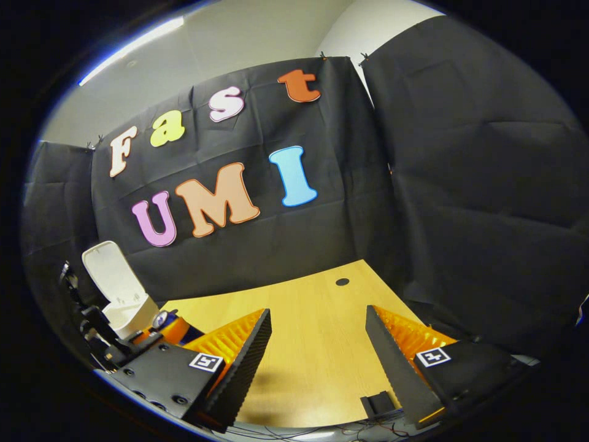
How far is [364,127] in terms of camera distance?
2.777 ft

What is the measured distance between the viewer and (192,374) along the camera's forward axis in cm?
5.0

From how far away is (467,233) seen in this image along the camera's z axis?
1.876 feet

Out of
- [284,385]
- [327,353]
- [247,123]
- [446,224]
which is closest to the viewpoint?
[284,385]

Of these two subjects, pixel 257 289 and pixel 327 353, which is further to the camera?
pixel 257 289

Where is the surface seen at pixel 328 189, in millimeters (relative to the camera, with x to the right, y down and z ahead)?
(145, -154, 854)

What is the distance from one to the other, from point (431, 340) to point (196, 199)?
0.96m

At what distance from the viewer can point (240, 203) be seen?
859mm

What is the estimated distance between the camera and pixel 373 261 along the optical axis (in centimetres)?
90.2

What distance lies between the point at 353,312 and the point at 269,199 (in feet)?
1.98

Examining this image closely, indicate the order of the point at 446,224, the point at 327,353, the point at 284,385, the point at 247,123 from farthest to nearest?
the point at 247,123 > the point at 446,224 > the point at 327,353 > the point at 284,385

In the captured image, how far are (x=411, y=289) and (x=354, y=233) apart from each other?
55.2 cm

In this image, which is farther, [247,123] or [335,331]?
[247,123]

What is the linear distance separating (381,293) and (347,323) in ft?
0.57

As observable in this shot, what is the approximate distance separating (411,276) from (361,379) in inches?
33.38

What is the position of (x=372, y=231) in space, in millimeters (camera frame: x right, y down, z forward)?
(360, 50, 882)

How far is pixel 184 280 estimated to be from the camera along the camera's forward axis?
891 millimetres

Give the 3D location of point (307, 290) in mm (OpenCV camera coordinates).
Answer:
(45, 292, 719)

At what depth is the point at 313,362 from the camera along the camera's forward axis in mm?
357

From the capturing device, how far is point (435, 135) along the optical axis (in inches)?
22.78

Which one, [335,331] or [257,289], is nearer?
[335,331]

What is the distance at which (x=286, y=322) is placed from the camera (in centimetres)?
54.8

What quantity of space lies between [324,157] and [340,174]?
0.11 meters
